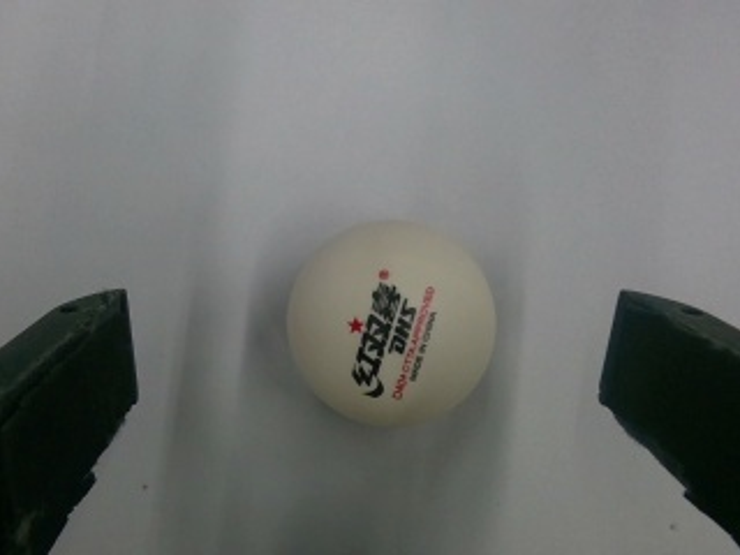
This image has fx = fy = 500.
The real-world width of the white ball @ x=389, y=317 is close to 4.0 centimeters.
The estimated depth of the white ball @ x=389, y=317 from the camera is 8.5 centimeters.
